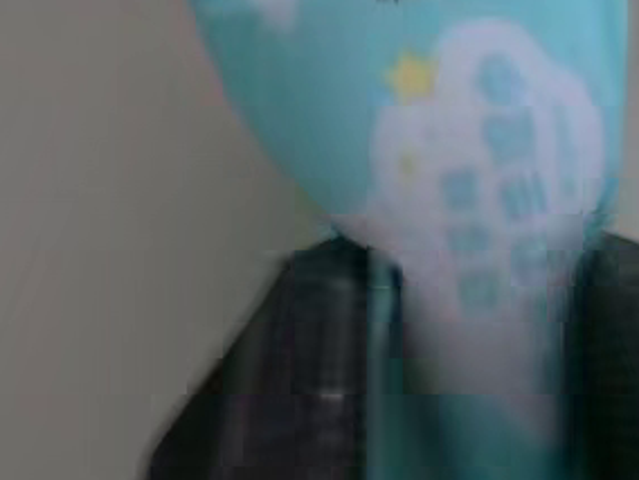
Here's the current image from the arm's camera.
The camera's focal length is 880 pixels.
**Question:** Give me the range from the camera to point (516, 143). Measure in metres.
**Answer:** 0.081 metres.

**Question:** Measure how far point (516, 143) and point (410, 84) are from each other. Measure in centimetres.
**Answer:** 1.1 centimetres.

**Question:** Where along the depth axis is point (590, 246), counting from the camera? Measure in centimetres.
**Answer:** 8.3 centimetres.

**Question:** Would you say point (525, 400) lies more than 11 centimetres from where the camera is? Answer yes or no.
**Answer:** No.

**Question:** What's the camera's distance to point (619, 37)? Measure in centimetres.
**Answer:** 9.0 centimetres.

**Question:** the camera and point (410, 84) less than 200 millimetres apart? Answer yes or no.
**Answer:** Yes.

